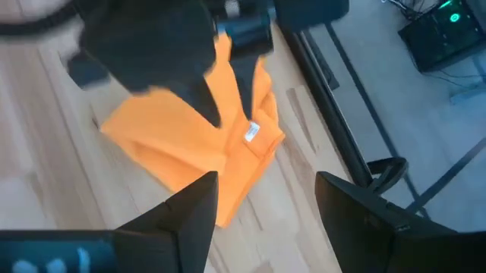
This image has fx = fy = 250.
Query: What is the depth gap between the gripper fingertips and the small white tag, along the approach direction only?
Result: 189 mm
Query: Does the extended centerline of the gripper come within 30 mm of the small white tag? Return a boolean.
Result: False
